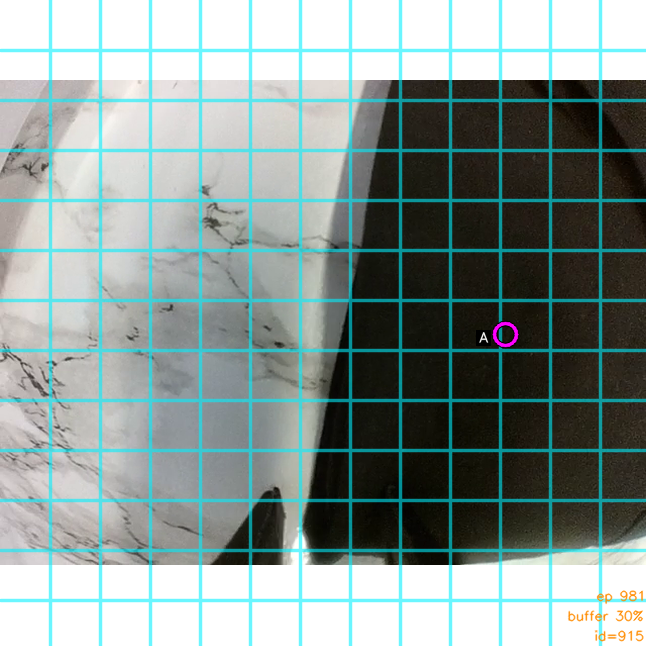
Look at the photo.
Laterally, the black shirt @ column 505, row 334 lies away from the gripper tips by 5.1 centimeters right.
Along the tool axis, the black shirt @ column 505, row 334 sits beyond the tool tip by 2.0 centimeters.
